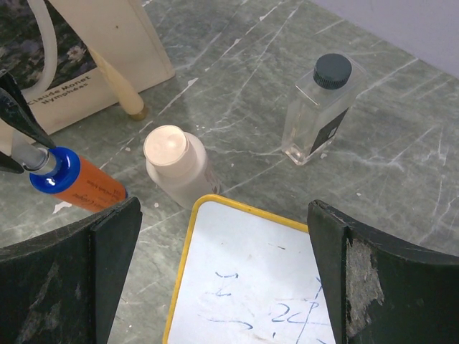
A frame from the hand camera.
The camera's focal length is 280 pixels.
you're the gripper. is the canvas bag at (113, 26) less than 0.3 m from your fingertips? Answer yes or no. No.
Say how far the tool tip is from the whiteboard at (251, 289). 0.174 m.
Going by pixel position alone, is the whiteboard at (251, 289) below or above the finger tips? Below.
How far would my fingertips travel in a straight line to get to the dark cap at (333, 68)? 0.200 m.
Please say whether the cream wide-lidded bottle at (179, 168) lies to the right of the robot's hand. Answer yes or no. No.
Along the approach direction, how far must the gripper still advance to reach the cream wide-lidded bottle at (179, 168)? 0.104 m.
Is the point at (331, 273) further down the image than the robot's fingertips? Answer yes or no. Yes.
